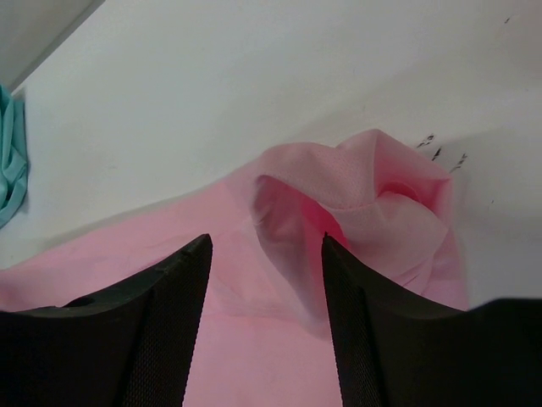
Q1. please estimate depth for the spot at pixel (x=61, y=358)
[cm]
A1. 5.4 cm

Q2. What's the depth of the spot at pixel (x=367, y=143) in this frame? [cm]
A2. 13.3 cm

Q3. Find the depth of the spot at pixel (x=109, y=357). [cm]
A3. 6.3 cm

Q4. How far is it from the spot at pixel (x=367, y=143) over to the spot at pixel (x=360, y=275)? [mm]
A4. 58 mm

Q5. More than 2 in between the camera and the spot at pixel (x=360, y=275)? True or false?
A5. true

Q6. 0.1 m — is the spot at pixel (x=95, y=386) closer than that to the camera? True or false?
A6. true

